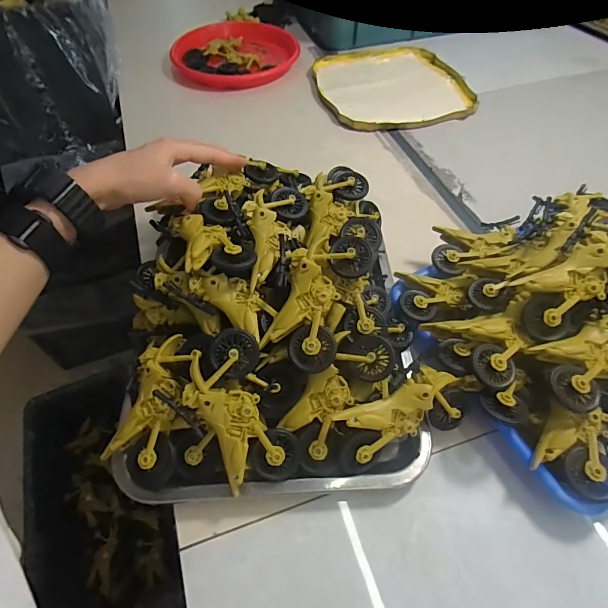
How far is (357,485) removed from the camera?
0.314 m

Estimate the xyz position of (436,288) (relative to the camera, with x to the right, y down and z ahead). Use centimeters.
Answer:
(13.5, -1.6, 40.0)

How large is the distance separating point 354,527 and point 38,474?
2.725 ft

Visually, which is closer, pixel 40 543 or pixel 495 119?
pixel 495 119

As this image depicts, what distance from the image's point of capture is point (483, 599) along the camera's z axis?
0.280 metres

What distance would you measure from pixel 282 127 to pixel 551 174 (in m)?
0.409

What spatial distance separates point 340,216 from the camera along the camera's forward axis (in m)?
0.387

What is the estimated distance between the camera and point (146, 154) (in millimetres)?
331

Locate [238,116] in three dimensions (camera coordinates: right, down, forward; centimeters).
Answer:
(-10.8, -31.0, 64.6)

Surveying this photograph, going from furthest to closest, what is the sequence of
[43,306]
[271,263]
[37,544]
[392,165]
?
[43,306], [37,544], [392,165], [271,263]

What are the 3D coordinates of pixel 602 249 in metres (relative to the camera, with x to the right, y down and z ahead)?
(0.244, -0.044, 0.321)

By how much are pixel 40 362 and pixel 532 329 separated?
116.0 cm

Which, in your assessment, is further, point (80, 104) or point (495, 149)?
point (80, 104)

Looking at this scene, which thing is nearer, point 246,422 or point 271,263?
point 246,422

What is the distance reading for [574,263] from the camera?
0.328 meters

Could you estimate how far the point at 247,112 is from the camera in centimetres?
65.7

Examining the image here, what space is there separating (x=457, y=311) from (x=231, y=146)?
406mm

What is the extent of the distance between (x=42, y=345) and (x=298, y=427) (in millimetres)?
997

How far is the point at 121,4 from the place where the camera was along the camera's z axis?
1108 mm

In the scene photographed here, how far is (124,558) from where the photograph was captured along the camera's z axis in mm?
781

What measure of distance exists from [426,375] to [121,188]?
28.6 centimetres

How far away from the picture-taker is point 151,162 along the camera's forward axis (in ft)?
1.090

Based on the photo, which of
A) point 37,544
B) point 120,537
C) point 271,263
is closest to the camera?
point 271,263
